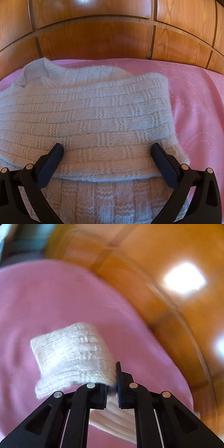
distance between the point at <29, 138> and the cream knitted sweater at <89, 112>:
9.0 cm
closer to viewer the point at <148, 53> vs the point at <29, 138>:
the point at <29, 138>
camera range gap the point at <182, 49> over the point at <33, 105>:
15.0 cm
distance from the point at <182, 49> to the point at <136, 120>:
38.5 cm
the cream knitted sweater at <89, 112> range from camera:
12.7 cm
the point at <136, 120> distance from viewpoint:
11.9 cm
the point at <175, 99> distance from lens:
17.6 cm
